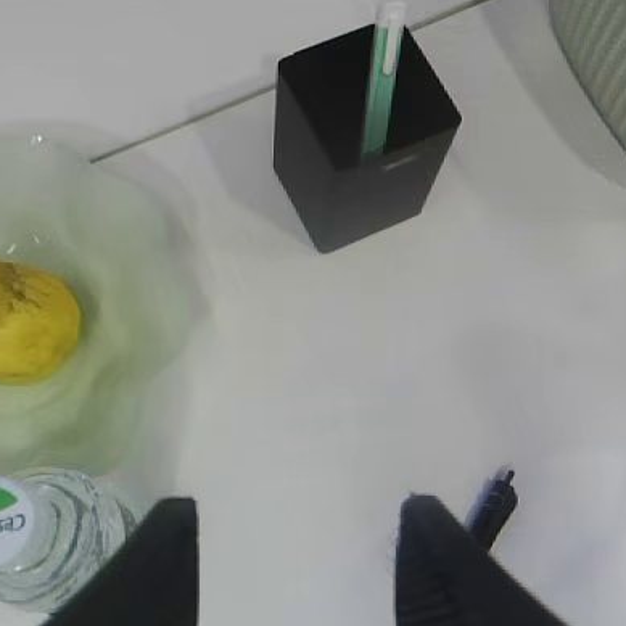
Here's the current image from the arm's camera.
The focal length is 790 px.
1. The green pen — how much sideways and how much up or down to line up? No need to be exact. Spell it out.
Right by five centimetres, up by eight centimetres
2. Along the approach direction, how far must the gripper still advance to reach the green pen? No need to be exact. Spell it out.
Thirty-five centimetres
